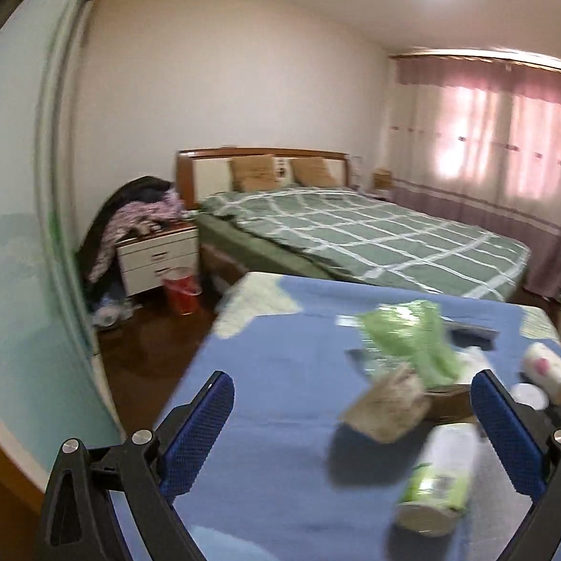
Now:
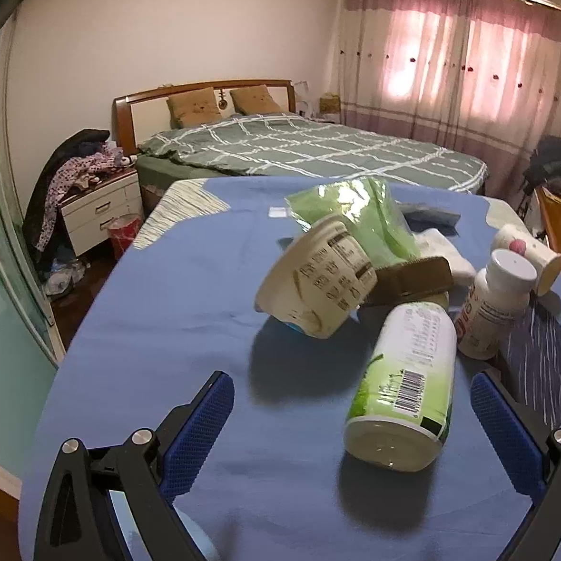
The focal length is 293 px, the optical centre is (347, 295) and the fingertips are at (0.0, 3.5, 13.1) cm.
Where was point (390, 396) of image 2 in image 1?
[430, 490]
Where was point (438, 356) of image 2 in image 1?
[466, 465]
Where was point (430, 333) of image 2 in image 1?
[462, 449]
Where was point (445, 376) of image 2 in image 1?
[469, 479]
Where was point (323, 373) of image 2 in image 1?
[382, 468]
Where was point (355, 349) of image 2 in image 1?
[405, 452]
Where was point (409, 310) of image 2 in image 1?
[449, 430]
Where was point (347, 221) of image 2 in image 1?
[405, 344]
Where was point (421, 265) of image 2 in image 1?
[459, 396]
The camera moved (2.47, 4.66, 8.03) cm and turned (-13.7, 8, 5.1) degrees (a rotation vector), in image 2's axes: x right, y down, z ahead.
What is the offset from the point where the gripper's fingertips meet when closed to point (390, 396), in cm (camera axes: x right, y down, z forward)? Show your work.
Match in image 1: (430, 490)
Lens distortion: too large to triangulate
Estimated depth ~ 13.0 cm
Right of the camera ~ 2.0 cm
Down from the camera ~ 4.7 cm
Offset = (right, down, depth) - fingertips = (2.0, 4.7, 13.0) - (0.0, 3.5, 13.1) = (2.0, 1.2, -0.1) cm
Between the fingers? maybe
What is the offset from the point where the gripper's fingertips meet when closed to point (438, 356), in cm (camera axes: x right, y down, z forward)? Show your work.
Match in image 1: (466, 465)
Lens distortion: too large to triangulate
Estimated depth ~ 15.5 cm
Right of the camera ~ 5.1 cm
Down from the camera ~ 3.4 cm
Offset = (right, down, depth) - fingertips = (5.1, 3.4, 15.5) - (0.0, 3.5, 13.1) = (5.1, -0.1, 2.4) cm
Between the fingers? no
